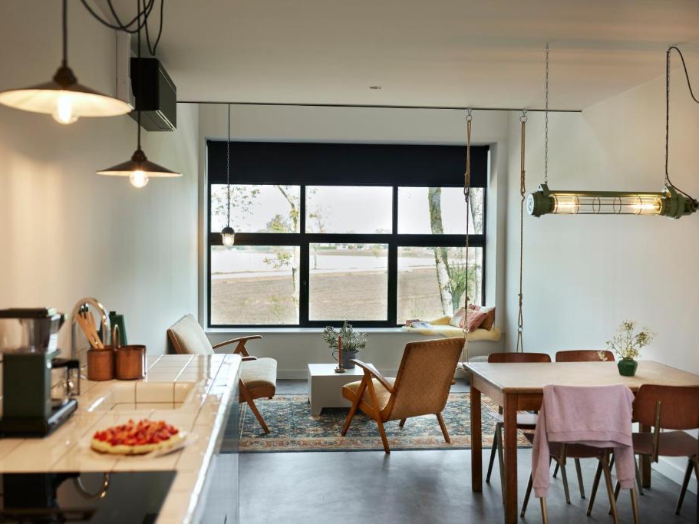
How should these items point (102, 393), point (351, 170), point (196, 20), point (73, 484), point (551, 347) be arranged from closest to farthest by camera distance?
point (73, 484) < point (102, 393) < point (196, 20) < point (551, 347) < point (351, 170)

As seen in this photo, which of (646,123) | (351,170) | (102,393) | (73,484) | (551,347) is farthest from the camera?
(351,170)

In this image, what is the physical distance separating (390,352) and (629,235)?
3.39m

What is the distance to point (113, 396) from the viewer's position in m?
2.78

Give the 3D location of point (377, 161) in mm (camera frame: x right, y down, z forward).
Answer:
(330, -1204, 7958)

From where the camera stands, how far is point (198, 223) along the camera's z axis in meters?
7.65

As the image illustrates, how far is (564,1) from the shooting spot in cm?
334

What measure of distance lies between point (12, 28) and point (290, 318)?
5896mm

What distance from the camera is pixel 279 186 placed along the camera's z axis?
7.92 meters

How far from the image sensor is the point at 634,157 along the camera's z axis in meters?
5.12

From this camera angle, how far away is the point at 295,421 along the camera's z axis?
5.87 m

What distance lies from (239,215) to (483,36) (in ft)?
15.1

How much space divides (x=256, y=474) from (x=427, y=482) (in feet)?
3.81

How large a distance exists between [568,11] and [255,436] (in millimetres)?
3871

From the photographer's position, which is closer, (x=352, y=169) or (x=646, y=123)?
(x=646, y=123)

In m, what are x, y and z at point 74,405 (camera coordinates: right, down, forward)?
(-0.99, 0.52, 2.38)

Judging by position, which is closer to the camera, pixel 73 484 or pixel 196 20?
pixel 73 484

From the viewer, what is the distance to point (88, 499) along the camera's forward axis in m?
1.56

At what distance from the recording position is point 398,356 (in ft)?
25.6

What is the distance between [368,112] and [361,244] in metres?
1.56

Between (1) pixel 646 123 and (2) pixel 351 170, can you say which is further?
(2) pixel 351 170

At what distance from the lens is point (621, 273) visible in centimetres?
527

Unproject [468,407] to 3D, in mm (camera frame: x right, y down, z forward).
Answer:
(1146, 1405, 6418)
